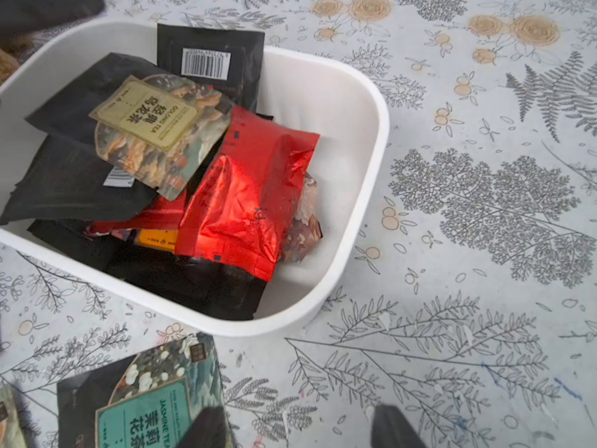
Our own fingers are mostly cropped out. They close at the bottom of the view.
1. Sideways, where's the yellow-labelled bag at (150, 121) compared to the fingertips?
8.4 cm left
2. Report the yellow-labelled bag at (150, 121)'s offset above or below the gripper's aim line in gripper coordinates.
4.5 cm up
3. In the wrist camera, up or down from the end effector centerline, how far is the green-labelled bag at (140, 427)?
8.5 cm down
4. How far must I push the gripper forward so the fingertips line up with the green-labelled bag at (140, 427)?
roughly 5.9 cm
